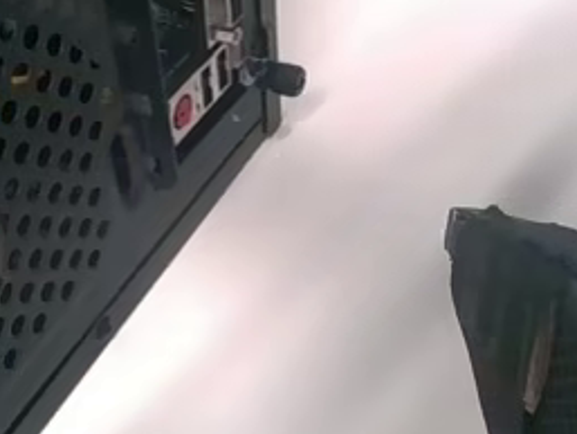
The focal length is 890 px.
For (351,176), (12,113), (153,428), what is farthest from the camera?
(351,176)

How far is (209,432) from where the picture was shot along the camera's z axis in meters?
0.214

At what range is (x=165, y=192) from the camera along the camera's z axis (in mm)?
237

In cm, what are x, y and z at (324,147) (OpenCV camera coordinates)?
(1.1, -2.2, 28.1)

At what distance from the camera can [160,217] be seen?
9.36 inches

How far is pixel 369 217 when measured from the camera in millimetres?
261

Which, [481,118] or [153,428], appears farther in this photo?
[481,118]

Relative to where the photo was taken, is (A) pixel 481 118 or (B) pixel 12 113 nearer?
(B) pixel 12 113

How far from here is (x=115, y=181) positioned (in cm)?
21.1

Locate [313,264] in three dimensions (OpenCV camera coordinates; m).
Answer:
(0.006, 0.013, 0.250)

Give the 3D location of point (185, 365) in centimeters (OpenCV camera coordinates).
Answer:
(-2.7, 3.8, 22.7)

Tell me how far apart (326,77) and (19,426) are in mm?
157

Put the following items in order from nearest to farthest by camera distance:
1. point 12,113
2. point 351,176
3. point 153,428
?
point 12,113 → point 153,428 → point 351,176

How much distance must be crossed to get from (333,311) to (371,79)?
0.096 metres

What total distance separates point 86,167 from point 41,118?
2.4 centimetres

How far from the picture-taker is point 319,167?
276 mm

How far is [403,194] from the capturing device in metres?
0.265

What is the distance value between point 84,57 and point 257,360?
90 millimetres

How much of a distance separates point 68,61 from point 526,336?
12.1cm

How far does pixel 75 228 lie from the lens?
0.660 feet

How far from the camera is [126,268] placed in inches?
9.06

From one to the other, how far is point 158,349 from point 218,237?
0.136 ft

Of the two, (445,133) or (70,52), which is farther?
(445,133)
